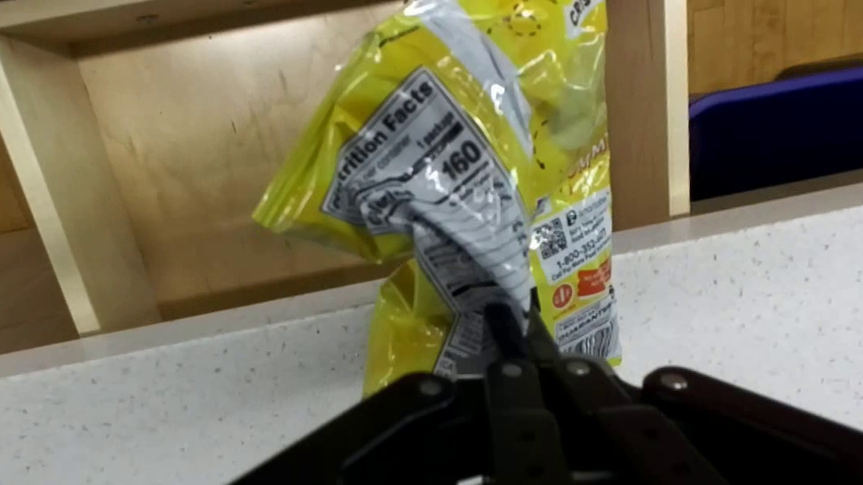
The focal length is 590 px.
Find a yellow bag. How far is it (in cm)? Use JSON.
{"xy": [448, 165], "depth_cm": 13.6}
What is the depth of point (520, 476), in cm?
8.9
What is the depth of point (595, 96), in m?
0.156
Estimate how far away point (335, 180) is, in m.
0.139
